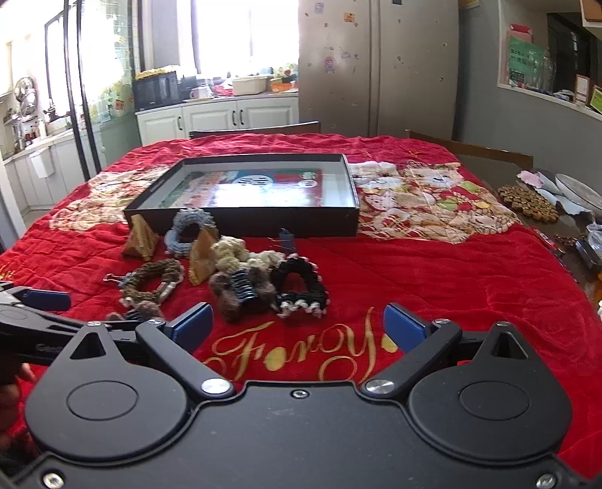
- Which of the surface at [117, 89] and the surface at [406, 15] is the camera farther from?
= surface at [117, 89]
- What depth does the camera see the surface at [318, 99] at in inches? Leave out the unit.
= 55.5
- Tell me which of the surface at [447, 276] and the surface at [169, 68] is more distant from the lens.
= surface at [169, 68]
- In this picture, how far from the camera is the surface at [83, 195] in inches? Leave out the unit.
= 19.5
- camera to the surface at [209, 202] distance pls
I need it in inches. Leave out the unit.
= 16.5
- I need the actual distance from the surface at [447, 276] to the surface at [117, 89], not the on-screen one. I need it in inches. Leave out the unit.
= 100.7
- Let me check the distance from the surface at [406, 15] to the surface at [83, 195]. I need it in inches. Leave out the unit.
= 64.0
